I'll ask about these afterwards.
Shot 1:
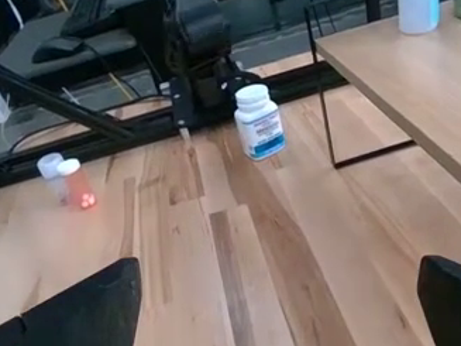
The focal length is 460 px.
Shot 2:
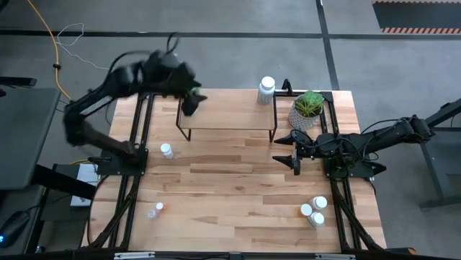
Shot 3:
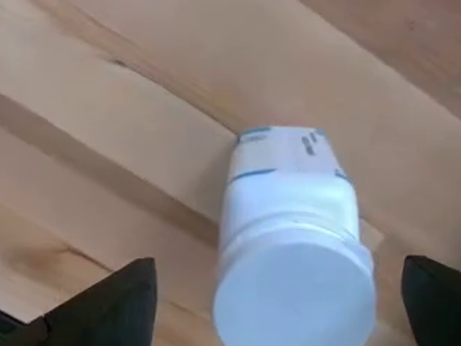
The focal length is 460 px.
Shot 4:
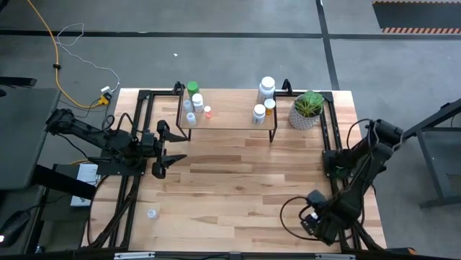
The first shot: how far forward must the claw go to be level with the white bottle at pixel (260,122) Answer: ~445 mm.
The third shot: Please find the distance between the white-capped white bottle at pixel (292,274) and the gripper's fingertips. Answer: ~7 mm.
